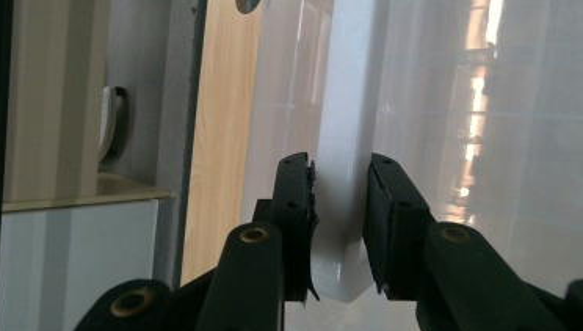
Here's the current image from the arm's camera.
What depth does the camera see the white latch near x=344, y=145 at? 104 mm
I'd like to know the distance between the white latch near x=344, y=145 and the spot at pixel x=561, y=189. 228 mm
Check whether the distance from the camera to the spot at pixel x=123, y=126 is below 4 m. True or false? True
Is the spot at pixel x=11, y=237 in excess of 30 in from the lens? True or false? True
